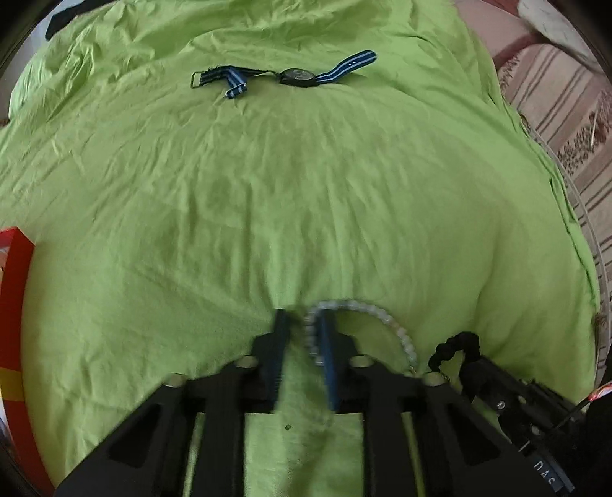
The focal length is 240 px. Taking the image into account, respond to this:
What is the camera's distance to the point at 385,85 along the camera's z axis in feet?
0.767

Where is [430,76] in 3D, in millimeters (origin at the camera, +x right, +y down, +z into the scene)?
(170, -241, 212)

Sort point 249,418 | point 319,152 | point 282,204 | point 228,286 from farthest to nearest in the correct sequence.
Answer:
point 319,152, point 282,204, point 228,286, point 249,418

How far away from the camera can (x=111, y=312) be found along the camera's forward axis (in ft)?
0.309

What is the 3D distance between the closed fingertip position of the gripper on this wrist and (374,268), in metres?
0.049

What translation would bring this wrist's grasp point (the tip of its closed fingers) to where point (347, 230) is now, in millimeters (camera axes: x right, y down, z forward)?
(26, -50, 10)

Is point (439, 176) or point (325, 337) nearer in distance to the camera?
point (325, 337)

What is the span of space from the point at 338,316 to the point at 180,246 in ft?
0.308

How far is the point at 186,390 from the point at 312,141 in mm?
180

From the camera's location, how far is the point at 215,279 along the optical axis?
0.115 meters

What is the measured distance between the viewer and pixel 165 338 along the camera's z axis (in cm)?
9.8

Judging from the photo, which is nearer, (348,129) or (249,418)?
(249,418)

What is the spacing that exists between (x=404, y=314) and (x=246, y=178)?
0.129 meters

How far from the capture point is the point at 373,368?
0.074 m

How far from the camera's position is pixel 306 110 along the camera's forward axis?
0.628 feet

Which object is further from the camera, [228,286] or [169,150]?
[169,150]

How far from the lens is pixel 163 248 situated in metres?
0.115

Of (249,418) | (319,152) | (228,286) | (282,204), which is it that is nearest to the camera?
(249,418)

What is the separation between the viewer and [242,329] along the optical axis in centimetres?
10.8

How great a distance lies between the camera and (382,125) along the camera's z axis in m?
0.194

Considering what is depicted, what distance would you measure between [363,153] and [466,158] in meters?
0.132

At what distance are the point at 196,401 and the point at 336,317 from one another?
7.9 centimetres

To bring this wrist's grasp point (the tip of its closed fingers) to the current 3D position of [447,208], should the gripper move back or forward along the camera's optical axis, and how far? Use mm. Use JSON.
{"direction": "forward", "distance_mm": 27}

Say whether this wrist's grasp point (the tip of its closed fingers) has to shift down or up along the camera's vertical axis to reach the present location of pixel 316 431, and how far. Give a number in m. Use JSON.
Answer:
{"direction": "down", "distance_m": 0.049}

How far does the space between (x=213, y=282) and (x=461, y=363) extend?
154 mm

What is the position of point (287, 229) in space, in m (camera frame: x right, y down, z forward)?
(-0.009, -0.015, 0.135)

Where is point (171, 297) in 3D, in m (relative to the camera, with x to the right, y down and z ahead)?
(-0.069, 0.022, 0.106)
